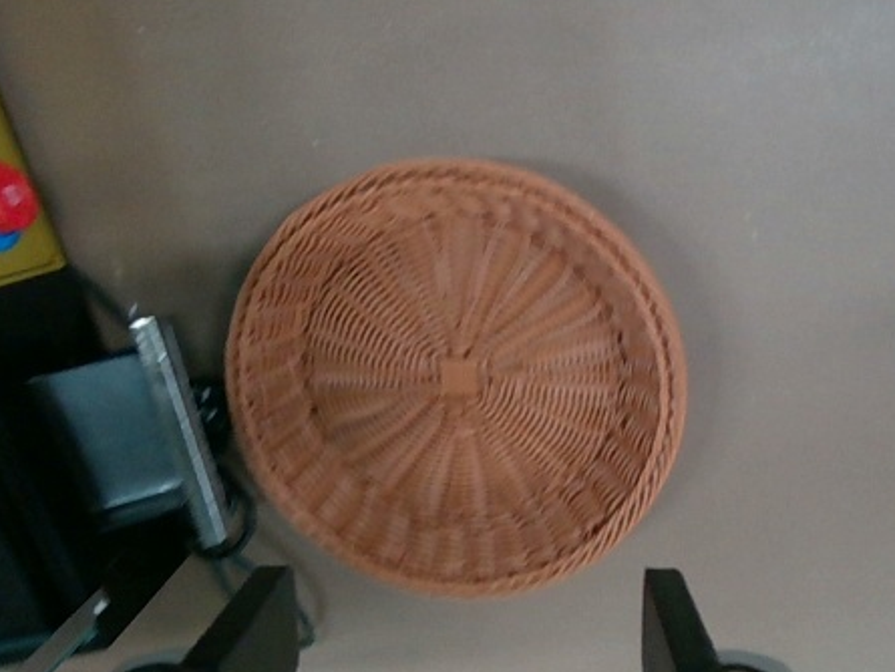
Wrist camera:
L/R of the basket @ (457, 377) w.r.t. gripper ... left
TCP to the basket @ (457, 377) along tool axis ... 363mm
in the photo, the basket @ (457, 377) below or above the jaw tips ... above
